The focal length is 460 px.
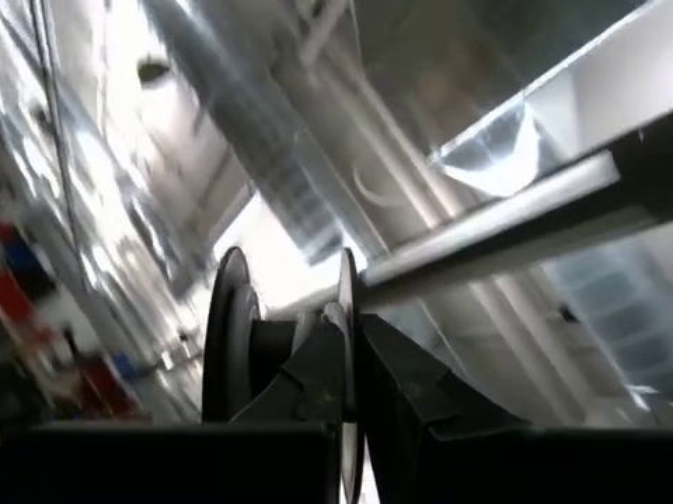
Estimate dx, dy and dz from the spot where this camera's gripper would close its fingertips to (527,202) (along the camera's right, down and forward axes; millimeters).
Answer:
(494, -149, 1110)

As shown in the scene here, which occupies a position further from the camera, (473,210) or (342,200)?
(342,200)

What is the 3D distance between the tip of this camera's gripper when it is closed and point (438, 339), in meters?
2.826

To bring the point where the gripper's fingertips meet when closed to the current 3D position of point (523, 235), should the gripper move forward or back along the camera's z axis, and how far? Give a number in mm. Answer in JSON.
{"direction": "forward", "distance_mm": 1132}

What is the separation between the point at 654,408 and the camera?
1.574 m

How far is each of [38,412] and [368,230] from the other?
2332mm

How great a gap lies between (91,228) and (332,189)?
3.438m

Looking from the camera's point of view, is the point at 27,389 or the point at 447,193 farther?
the point at 27,389

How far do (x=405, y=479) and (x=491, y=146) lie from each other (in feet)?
5.148

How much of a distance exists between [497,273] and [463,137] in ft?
1.564

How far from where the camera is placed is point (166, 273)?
4962 mm

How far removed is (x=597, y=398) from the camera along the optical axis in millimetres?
2275

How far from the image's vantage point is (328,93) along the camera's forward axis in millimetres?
2449

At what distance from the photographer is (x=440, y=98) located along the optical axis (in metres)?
1.538

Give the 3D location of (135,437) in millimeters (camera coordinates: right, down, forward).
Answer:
(-15, 14, 33)

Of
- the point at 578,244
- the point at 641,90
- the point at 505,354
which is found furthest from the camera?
the point at 505,354

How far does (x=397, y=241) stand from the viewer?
2.657m

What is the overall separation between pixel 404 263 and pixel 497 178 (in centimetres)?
43.4

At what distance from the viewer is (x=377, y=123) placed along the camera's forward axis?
7.721ft

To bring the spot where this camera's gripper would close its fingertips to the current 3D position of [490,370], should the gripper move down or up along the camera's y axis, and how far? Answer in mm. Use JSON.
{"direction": "down", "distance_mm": 690}

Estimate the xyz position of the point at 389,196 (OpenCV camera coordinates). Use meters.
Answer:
(0.286, -0.307, 2.558)

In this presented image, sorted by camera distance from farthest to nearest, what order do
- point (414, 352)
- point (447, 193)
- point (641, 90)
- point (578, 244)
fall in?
point (447, 193) > point (641, 90) > point (578, 244) > point (414, 352)

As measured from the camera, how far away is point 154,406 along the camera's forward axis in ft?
15.234

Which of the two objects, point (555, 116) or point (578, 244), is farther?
point (555, 116)

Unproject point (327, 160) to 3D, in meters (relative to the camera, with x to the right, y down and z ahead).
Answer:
(-0.060, -0.547, 2.720)

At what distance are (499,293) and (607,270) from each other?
3.143 feet

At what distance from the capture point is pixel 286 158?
266.2 cm
